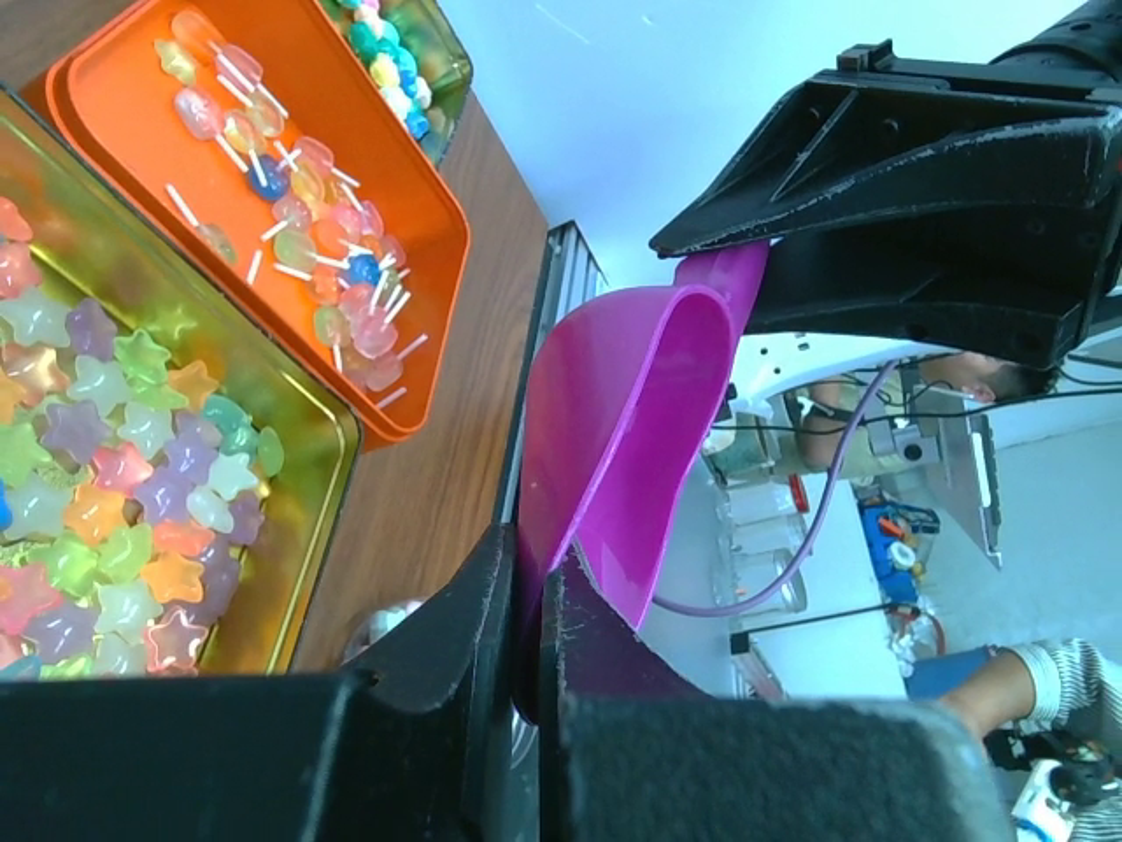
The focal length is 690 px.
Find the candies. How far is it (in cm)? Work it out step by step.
Position in the image: (106, 511)
Endpoints: (86, 541), (107, 490)
Size in pixels = sqrt((107 - 86)^2 + (541 - 490)^2) = 55 px
Actual size: about 1.8 cm
Depth = focal length * actual size / size in pixels = 690 * 1.8 / 55 = 22.6 cm
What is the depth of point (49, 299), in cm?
22.8
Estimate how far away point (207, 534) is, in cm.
25.3
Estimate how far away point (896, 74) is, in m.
0.217
